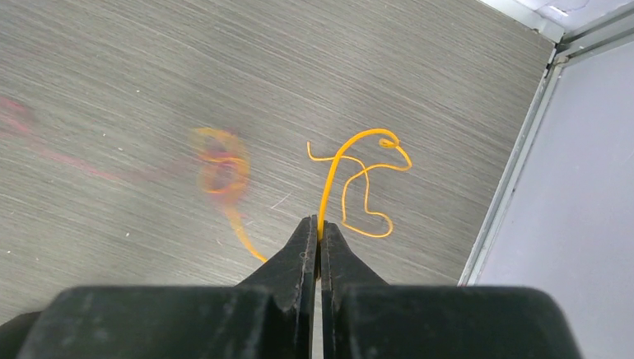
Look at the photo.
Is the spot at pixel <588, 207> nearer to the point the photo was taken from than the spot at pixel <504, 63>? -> yes
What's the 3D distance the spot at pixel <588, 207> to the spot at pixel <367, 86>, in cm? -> 26.5 centimeters
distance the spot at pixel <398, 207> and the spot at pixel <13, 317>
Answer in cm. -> They're about 42.7 centimeters apart.
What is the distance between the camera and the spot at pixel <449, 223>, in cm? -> Around 42.5 centimeters.
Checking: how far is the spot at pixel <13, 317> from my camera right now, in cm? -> The spot at pixel <13, 317> sits about 37.0 centimeters away.
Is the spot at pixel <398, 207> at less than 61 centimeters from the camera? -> yes
